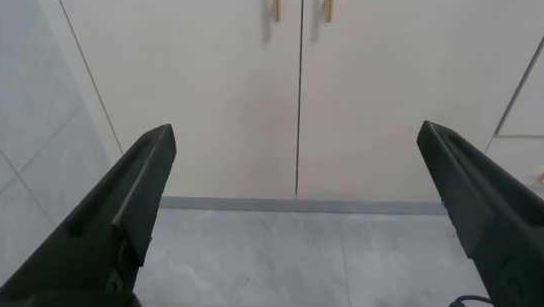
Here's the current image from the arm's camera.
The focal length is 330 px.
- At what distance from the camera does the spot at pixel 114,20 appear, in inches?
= 21.2
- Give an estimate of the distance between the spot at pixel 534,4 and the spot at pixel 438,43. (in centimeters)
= 14.8
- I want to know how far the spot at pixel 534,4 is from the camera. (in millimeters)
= 505
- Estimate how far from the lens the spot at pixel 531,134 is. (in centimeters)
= 68.0
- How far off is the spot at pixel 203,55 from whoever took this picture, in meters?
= 0.581
